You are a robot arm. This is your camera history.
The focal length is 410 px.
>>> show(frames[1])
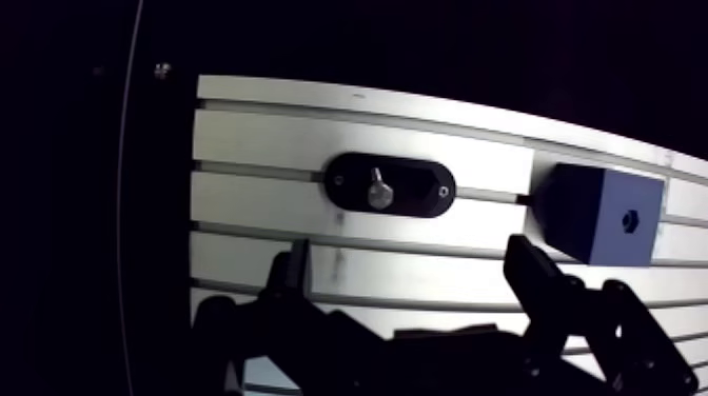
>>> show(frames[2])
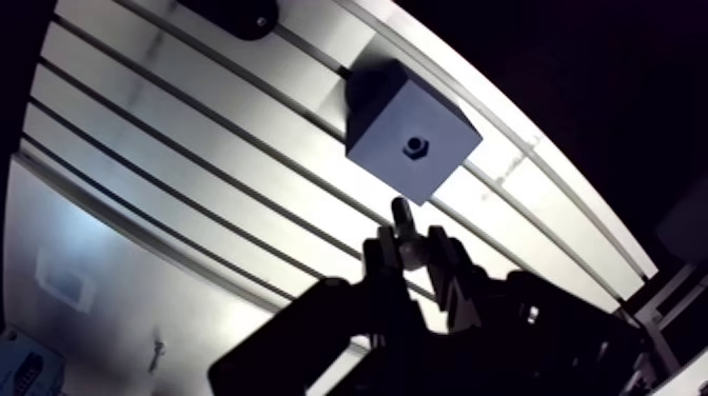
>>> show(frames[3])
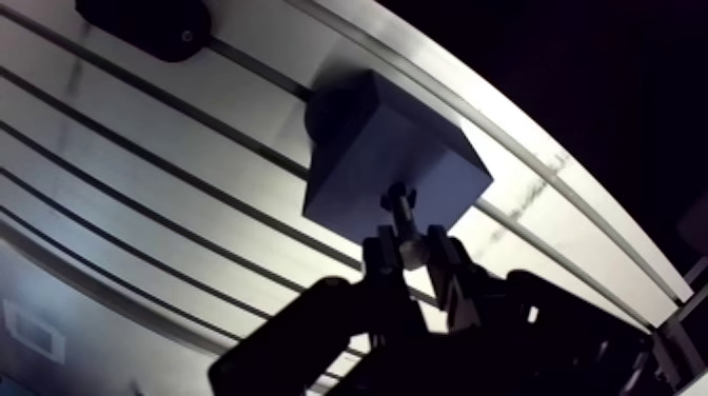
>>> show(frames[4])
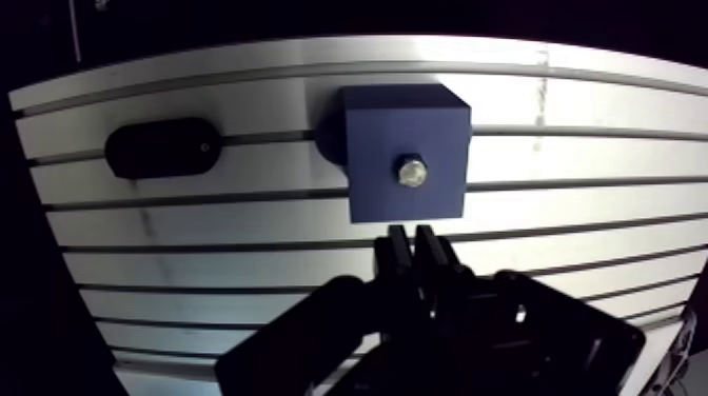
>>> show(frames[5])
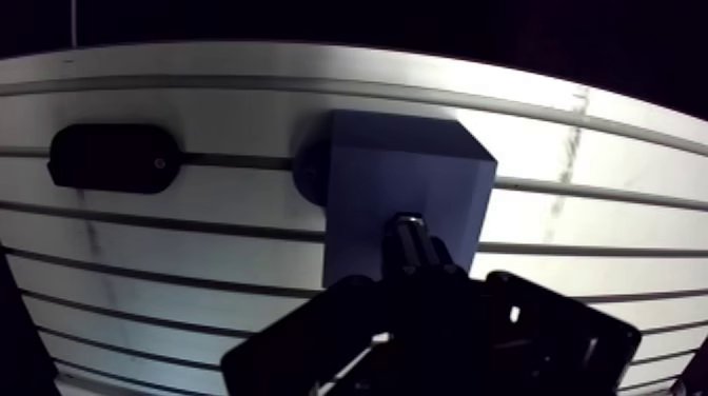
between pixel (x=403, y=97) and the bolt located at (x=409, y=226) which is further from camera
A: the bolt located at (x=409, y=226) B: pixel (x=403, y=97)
B
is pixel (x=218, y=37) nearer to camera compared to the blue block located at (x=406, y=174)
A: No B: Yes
A
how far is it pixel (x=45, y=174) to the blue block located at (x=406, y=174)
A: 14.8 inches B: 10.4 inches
B
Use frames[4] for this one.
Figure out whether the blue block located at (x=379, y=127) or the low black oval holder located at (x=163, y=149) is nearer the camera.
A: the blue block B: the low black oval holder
A
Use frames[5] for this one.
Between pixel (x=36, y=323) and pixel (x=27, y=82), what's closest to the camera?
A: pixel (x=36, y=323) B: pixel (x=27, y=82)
B
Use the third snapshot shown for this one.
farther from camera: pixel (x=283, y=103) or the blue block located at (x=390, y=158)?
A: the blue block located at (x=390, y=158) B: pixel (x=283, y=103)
B
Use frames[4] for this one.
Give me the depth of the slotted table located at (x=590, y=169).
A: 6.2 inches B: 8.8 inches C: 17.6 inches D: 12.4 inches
D
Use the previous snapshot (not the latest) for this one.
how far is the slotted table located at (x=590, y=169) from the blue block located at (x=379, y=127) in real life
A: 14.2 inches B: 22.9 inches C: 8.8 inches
C
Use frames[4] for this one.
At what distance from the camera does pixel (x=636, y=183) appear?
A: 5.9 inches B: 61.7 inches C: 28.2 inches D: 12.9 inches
D
